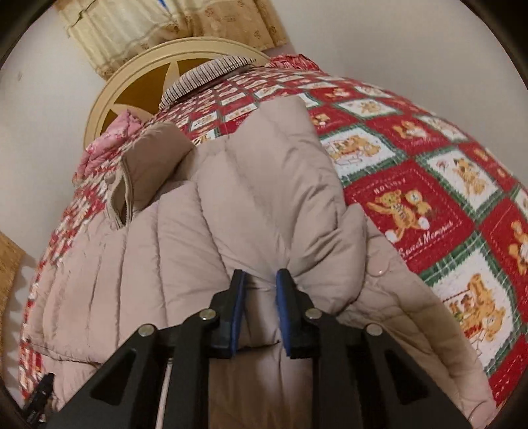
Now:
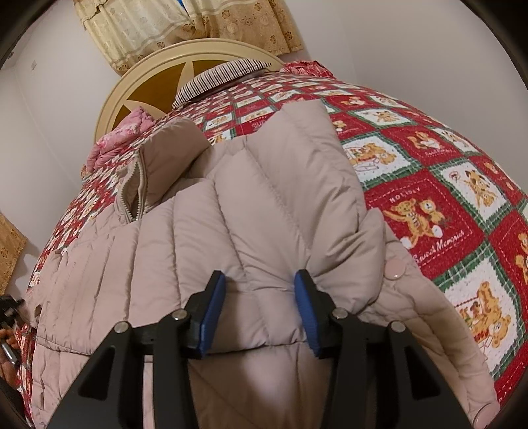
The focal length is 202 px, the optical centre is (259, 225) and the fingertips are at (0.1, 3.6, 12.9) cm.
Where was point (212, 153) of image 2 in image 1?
[196, 155]
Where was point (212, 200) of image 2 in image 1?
[194, 203]
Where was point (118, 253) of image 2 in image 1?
[108, 260]
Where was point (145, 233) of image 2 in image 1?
[132, 239]
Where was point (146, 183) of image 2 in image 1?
[132, 189]
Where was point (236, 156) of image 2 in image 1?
[217, 157]
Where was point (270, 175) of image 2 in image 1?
[249, 176]
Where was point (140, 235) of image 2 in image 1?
[127, 240]
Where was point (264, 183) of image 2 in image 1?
[243, 184]
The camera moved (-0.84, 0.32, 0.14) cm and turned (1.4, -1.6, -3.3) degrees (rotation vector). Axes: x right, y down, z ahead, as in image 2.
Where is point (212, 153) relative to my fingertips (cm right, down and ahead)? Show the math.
Same point in image 1: (196, 155)
Lens distortion: small
Without the rotation = (196, 155) rotated by (-1.4, 1.6, 3.3) degrees = (207, 158)
Shift in x = 207 - 212 = -5 px, too small to triangulate
Depth ≈ 23.5 cm
Right of the camera ≈ -5.8 cm
Down from the camera ≈ -8.9 cm
From the fingertips = (right, down, depth) - fingertips = (-5.8, -8.9, 23.5) - (0.1, 3.6, 12.9) = (-5.9, -12.5, 10.6) cm
Would the fingertips close on that exact spot? no
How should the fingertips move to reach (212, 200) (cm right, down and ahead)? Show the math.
Same point in image 1: (194, 203)
Lens distortion: small
Without the rotation = (194, 203) rotated by (-1.4, 1.6, 3.3) degrees = (202, 205)
Shift in x = 202 - 212 = -10 px
Pixels from centre = 202 - 259 = -57 px
Depth = (focal length · move right - pixels from centre · move ahead) / shift = (202 · (-0.84) - (-57) · 0.14) / (-10) = (-169.68 - (-7.98)) / (-10) = -161.7 / (-10) = 16.2 cm
Right of the camera = (x - centre x) · depth / focal length = (212 - 259) · 16.2 / 202 = -3.8 cm
Down from the camera = (y - centre y) · depth / focal length = (200 - 225) · 16.2 / 202 = -2.0 cm
From the fingertips = (right, down, depth) - fingertips = (-3.8, -2.0, 16.2) - (0.1, 3.6, 12.9) = (-3.9, -5.6, 3.3) cm
Would the fingertips close on that exact spot? no
